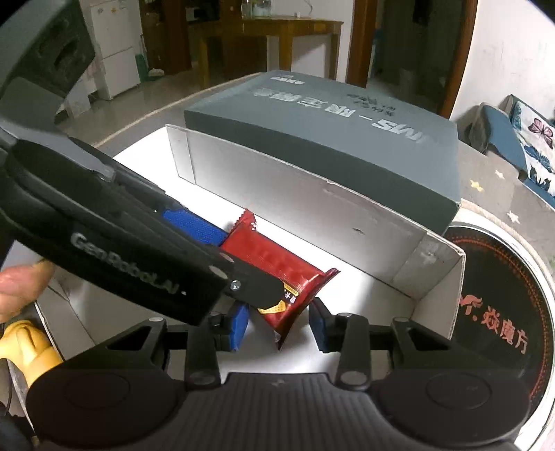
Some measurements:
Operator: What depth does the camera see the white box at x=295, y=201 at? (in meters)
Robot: Roughly 0.193 meters
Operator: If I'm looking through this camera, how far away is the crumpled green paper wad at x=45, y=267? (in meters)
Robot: Crumpled green paper wad not found
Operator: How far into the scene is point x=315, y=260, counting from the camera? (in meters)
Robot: Roughly 0.205 meters
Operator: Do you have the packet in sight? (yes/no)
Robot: Yes
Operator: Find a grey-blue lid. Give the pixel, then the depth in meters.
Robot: x=330, y=132, 0.206 meters
